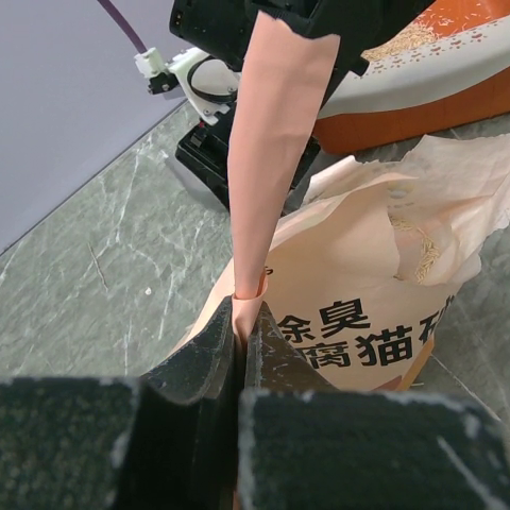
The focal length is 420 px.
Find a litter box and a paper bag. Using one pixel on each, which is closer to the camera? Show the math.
Litter box: at (481, 66), depth ≈ 32.3 cm
Paper bag: at (370, 262), depth ≈ 16.9 cm
Comparison: 16.9 < 32.3
Closer to the camera: paper bag
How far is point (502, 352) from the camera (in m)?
0.32
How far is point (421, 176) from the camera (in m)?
0.21
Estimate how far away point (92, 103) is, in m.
0.63
